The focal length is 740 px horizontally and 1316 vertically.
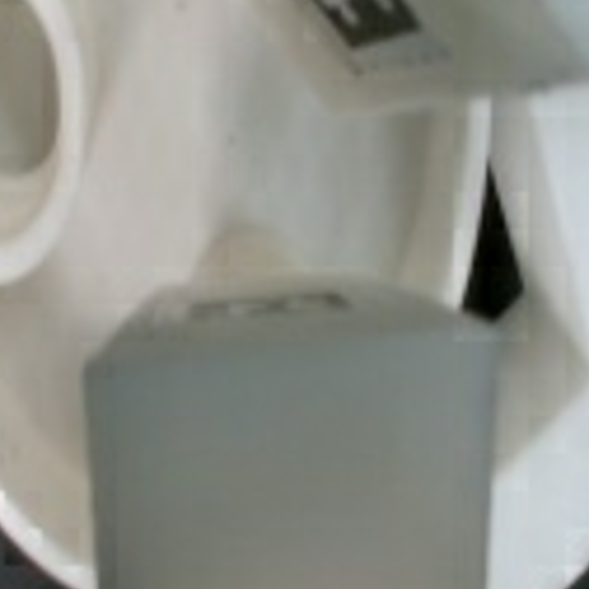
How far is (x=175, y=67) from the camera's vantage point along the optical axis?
140 millimetres

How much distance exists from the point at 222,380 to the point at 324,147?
85 millimetres

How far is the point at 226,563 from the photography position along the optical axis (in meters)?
0.068

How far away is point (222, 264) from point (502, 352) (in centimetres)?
6.1

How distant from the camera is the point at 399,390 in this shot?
0.068 m

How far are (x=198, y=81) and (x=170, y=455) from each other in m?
0.081

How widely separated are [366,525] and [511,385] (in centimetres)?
9.2

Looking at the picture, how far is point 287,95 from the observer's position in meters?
0.144

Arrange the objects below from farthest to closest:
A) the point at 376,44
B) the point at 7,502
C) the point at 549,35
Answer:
the point at 7,502 > the point at 376,44 > the point at 549,35

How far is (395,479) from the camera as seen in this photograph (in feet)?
0.227

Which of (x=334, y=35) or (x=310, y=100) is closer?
(x=334, y=35)

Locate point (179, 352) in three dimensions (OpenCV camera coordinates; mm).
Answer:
(-10, 3, 65)

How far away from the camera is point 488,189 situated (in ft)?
0.537

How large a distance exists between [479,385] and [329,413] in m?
0.014

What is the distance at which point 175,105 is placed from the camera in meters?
0.141

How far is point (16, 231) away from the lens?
12.9 centimetres

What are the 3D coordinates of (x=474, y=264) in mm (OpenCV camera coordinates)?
(39, -4, 166)

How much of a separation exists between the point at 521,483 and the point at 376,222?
39mm

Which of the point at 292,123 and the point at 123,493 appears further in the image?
the point at 292,123

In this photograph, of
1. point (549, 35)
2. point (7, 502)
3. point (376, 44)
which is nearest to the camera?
point (549, 35)

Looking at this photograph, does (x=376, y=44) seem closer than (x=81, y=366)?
Yes

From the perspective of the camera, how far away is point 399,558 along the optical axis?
0.070 meters

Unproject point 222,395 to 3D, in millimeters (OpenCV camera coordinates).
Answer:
(-7, 5, 66)
